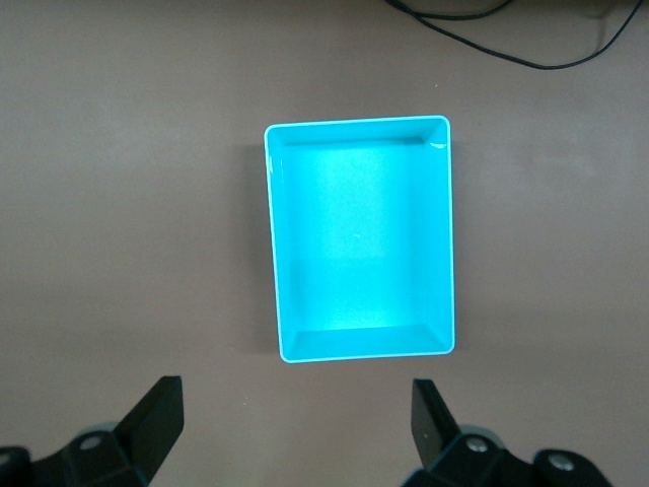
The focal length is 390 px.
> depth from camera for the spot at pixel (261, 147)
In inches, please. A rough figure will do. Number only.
24
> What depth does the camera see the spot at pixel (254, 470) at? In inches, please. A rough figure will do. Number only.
26
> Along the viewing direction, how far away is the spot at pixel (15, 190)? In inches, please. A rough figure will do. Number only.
24
